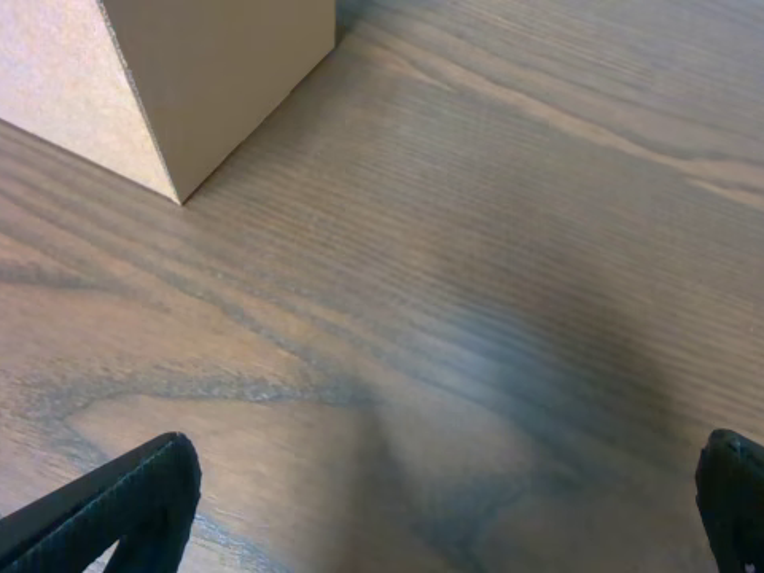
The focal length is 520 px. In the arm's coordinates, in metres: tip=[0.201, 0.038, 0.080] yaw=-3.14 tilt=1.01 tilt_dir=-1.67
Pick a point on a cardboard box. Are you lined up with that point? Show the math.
Cardboard box: pixel (140, 80)
Spot straight below the gripper: (396, 538)
Offset right in the image ≈ -0.100 m
Offset up in the image ≈ 0.128 m
Image right, in the arm's axes = (cos(yaw), sin(yaw)) = (cos(-3.14), sin(-3.14)) = (-1.000, -0.002)
Image up, in the arm's axes = (-sin(yaw), cos(yaw)) = (0.002, -1.000)
Move = offset right × image right + offset up × image up = -0.100 × (-1.000, -0.002) + 0.128 × (0.002, -1.000) = (0.100, -0.128) m
Target = tip + move = (0.201, 0.038) + (0.100, -0.128) = (0.301, -0.090) m
Length of the move = √(0.100² + (-0.128)²) = 0.162 m
Lined up (within 0.02 m)? 0.162 ≥ 0.02, so no
